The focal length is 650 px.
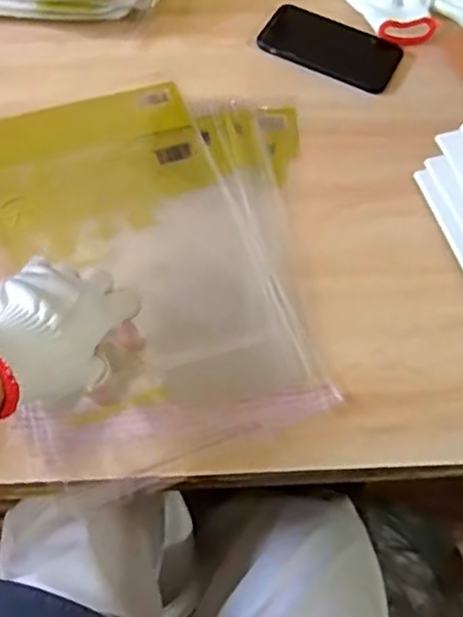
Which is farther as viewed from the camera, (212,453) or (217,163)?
(217,163)

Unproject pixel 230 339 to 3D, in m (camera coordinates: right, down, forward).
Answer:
(-0.001, 0.026, 0.561)

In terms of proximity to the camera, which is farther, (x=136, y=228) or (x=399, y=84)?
(x=399, y=84)

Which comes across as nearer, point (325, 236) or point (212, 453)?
point (212, 453)

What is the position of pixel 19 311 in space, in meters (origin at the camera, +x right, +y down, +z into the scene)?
(-0.141, 0.002, 0.433)

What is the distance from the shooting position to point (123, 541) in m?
0.571

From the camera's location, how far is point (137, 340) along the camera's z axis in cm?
55.7

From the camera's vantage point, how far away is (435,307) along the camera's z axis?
56.9 cm

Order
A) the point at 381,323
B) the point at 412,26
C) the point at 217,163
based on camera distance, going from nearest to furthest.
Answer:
the point at 381,323
the point at 217,163
the point at 412,26

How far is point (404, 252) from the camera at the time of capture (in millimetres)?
594

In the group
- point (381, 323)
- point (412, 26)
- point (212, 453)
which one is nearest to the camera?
point (212, 453)

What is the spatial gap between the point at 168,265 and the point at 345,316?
0.162m

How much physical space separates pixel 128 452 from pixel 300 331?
0.174 meters

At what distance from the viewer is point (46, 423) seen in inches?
19.97

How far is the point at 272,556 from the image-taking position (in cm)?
62.6

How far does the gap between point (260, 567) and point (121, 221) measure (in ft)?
1.137

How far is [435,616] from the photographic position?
112.1cm

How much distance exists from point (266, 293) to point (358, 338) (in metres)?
0.088

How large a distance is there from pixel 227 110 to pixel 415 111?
0.194 meters

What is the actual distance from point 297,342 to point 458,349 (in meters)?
0.133

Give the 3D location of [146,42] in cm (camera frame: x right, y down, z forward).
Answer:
(-9.2, -28.7, 68.9)

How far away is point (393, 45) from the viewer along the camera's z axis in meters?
0.706

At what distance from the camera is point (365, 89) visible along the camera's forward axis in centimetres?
69.1
